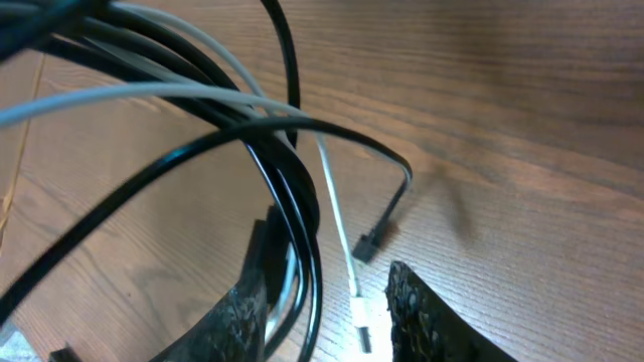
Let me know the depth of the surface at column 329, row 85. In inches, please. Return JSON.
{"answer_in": 11.7}
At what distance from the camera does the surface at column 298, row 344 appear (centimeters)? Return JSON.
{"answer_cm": 28.7}
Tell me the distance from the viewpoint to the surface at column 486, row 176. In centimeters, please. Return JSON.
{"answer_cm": 22.4}
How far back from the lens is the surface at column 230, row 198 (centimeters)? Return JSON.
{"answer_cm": 34.9}
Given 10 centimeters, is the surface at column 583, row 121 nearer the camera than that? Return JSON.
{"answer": false}
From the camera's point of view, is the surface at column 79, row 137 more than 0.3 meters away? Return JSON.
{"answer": true}
